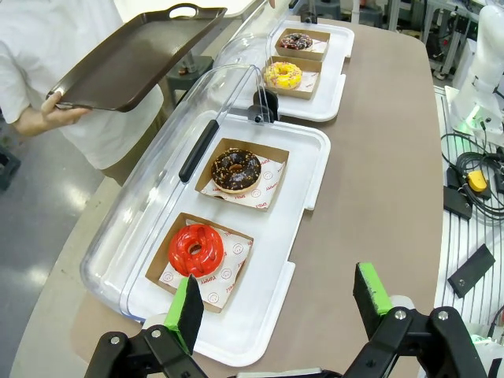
Q: Leave the rightmost of the two items and take the other. Which one gets taken, the red donut seen at x=197, y=248 or the yellow sprinkled donut seen at x=284, y=75?
A: the red donut
Q: Suppose the image is mirrored across its horizontal midline. Is the dark serving tray seen at x=116, y=75 then left or right of centre?
A: left
Q: Of the red donut seen at x=197, y=248 or the yellow sprinkled donut seen at x=284, y=75, which one would someone be wrong to call the one on the left in this photo?
A: the yellow sprinkled donut
